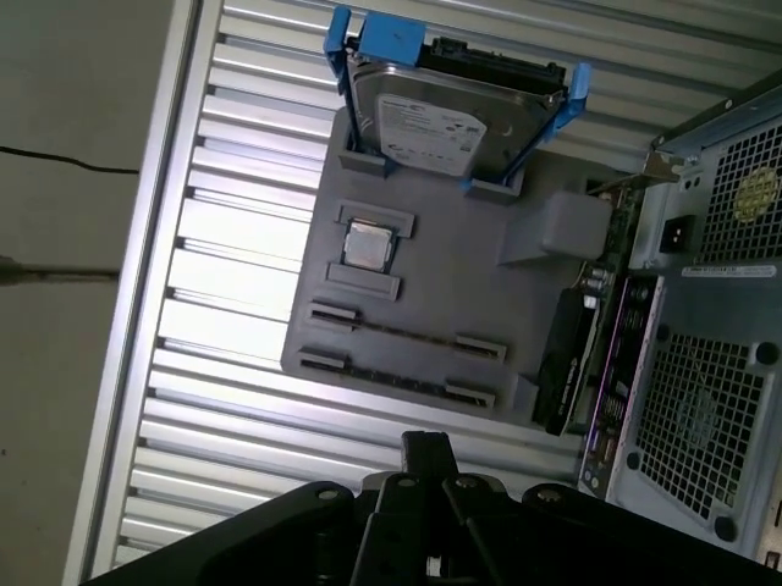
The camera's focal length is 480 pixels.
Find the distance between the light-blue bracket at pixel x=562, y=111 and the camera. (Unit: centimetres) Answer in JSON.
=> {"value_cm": 22.0}
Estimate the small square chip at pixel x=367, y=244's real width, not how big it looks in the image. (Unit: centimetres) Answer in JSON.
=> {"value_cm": 3.6}
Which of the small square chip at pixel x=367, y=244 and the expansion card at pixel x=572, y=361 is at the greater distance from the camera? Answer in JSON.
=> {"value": "small square chip"}
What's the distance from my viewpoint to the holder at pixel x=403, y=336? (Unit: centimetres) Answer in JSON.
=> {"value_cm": 36.1}
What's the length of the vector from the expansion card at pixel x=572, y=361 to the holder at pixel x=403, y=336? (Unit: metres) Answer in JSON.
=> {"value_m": 0.123}
